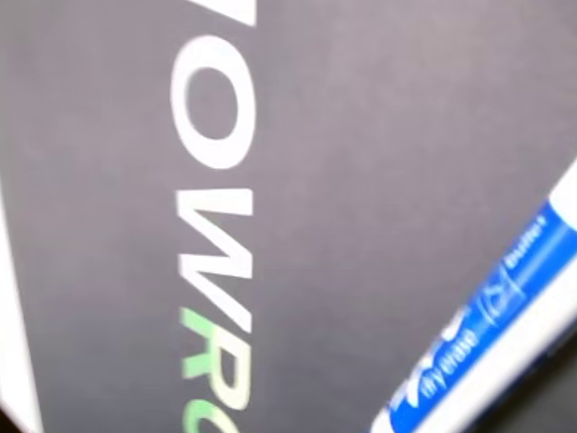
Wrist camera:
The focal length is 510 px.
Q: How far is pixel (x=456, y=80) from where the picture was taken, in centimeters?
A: Relative to the camera, pixel (x=456, y=80) sits at a depth of 10.4 centimeters.
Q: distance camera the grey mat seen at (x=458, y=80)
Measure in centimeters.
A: The grey mat seen at (x=458, y=80) lies at roughly 10.4 centimeters from the camera.
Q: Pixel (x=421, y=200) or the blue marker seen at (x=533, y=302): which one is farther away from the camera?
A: Of pixel (x=421, y=200) and the blue marker seen at (x=533, y=302), the more remote from the camera is pixel (x=421, y=200).
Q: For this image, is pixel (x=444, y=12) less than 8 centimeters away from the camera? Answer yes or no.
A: No.
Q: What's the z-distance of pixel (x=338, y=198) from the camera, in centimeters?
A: Along the camera's viewing axis, pixel (x=338, y=198) is 13.1 centimeters out.
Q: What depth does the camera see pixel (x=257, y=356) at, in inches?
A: From the viewpoint of this photo, pixel (x=257, y=356) is 6.6 inches away.
